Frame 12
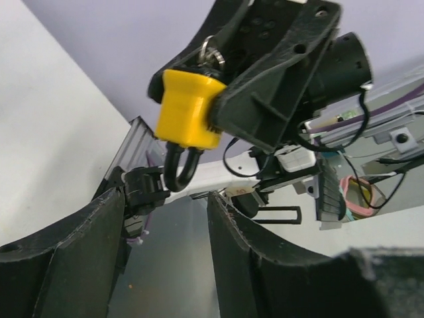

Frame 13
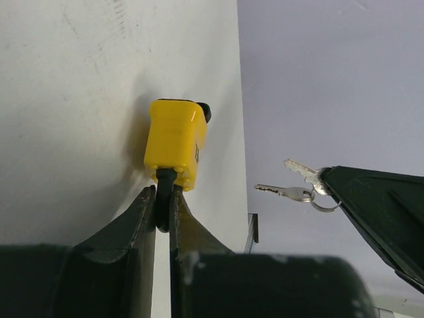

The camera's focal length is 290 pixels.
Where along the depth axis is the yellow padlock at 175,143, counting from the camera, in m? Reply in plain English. Somewhere near 0.134m.
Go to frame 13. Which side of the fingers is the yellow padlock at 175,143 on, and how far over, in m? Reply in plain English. Roughly 0.006m to the right.
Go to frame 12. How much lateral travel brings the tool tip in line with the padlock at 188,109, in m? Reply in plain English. It comes to 0.012m to the right.
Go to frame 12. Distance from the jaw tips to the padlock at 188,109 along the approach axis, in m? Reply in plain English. Looks like 0.022m.
